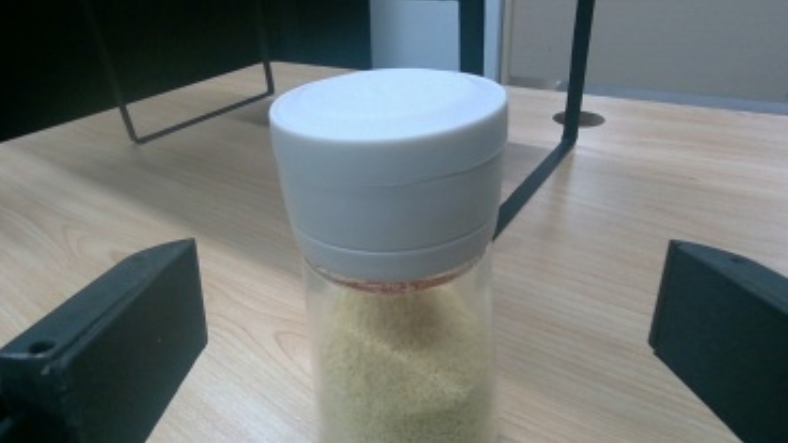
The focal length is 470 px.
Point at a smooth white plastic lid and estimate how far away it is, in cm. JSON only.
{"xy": [390, 133], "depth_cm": 9.5}
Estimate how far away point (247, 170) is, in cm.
43.5
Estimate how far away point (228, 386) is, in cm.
22.2
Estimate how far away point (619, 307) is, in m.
0.254
